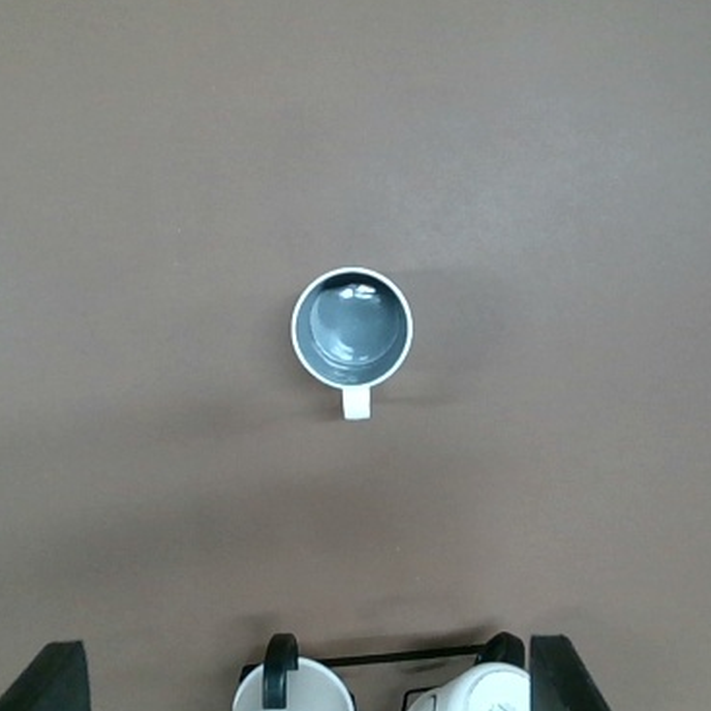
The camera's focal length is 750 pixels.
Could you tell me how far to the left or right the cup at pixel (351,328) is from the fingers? Right: 0.9 cm.
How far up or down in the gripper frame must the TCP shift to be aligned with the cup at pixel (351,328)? Up: 4.9 cm.
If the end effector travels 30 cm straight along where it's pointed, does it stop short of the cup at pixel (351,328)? Yes.
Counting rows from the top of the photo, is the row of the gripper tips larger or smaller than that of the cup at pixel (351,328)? Larger.
